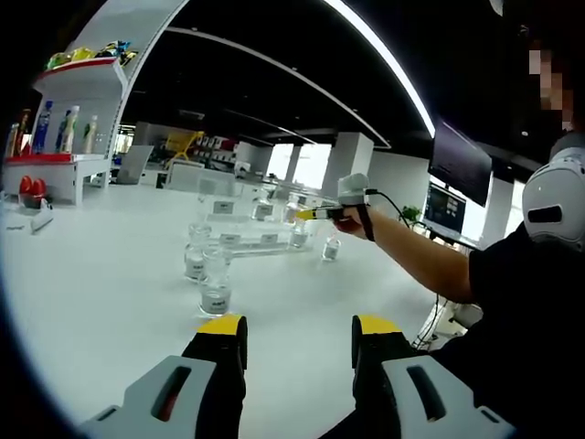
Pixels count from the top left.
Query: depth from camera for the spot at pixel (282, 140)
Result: 5.22 m.
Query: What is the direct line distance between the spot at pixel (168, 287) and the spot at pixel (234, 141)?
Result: 5.78 m.
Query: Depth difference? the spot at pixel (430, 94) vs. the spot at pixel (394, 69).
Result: 0.38 m.
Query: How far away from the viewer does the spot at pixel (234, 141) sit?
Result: 5.16 m.
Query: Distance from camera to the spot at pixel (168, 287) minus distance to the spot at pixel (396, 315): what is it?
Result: -0.08 m.
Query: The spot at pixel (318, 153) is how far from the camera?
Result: 5.07 m.
